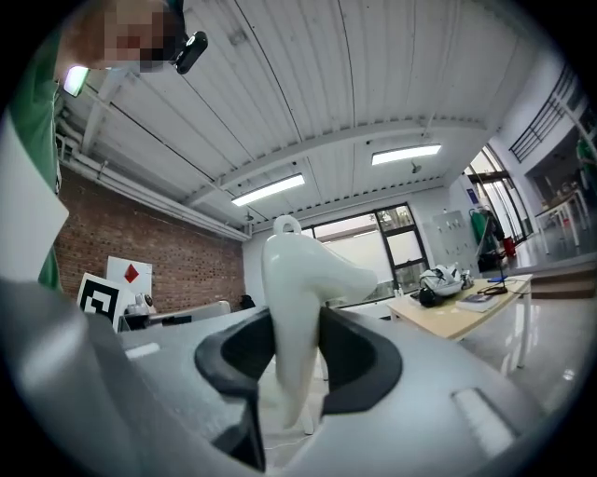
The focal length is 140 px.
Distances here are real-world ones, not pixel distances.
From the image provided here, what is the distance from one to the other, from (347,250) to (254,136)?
297.4 centimetres

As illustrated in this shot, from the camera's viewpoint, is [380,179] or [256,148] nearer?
[256,148]

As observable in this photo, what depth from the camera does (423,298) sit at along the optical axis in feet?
2.874

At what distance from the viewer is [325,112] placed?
1.277 m

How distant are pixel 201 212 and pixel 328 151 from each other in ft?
9.290

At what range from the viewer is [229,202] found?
2.631m

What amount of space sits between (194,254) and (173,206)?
3.356 feet

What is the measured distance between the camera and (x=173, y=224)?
1.981 metres

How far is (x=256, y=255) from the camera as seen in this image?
3679 mm

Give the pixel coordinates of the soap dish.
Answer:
[297, 299]

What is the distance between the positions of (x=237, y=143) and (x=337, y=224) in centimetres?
283.3

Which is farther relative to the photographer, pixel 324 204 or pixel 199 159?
pixel 324 204

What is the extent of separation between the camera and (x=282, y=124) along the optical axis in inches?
54.05

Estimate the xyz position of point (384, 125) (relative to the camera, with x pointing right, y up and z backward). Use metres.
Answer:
(1.065, 1.476, -1.365)

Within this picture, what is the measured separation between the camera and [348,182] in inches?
104.53

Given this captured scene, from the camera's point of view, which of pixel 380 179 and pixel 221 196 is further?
pixel 380 179

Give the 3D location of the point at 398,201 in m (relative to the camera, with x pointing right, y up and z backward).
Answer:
(2.423, 0.943, -3.073)

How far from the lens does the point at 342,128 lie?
4.898 ft
